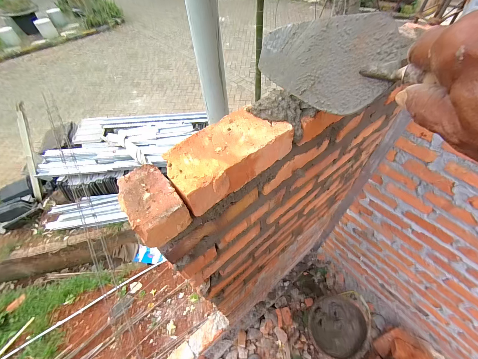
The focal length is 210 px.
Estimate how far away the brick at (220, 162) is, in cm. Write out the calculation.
Endpoints: (180, 196), (288, 123)
Real span ≈ 16.5 cm
Span in the image = sqrt((288 - 180)^2 + (196 - 123)^2) = 130 px
Distance from the camera = focal length * real span / span in the image = 210 * 16.5 / 130 = 26.7 cm
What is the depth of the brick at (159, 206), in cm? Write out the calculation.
Endpoints: (129, 172), (173, 238)
Real span ≈ 8.6 cm
Span in the image = sqrt((173 - 129)^2 + (238 - 172)^2) = 79 px
Distance from the camera = focal length * real span / span in the image = 210 * 8.6 / 79 = 22.9 cm
